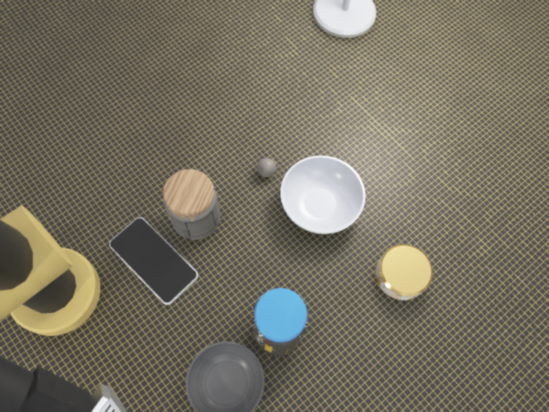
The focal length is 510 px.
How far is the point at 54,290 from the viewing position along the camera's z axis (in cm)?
71.1

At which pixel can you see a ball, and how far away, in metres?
(266,167), 0.871 metres

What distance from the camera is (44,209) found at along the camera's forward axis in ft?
2.837

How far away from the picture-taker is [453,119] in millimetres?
957

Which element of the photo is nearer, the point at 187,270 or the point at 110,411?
the point at 110,411

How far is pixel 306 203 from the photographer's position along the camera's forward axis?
87.8 centimetres

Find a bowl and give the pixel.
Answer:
(322, 194)

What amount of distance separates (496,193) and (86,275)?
701 millimetres

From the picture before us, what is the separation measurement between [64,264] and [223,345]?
257 mm

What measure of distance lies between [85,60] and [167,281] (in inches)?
18.82

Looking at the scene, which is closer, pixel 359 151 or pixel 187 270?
pixel 187 270

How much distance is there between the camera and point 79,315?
0.765m

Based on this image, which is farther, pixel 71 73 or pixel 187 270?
pixel 71 73

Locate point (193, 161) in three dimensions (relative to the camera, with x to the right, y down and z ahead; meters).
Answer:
(-0.144, -0.078, 0.907)

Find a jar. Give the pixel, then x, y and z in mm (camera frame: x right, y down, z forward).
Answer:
(191,204), at (-122, -3, 756)

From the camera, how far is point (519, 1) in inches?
42.33

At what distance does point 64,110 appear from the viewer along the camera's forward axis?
0.940m

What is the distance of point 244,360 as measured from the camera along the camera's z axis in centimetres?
76.7

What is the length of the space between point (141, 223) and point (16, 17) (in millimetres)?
529

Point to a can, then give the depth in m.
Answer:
[403, 272], 0.803 m

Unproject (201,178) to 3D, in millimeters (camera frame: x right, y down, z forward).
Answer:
(-110, -41, 772)
